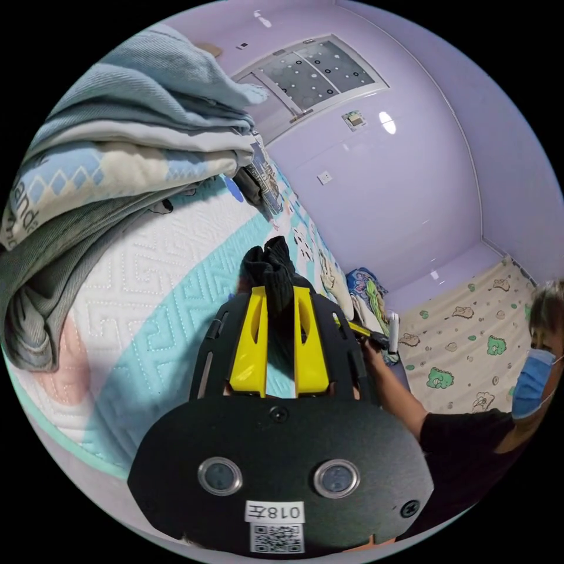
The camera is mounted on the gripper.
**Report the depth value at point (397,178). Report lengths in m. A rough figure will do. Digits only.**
1.4

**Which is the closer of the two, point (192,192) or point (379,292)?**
point (192,192)

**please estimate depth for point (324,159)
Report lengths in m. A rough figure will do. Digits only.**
1.4

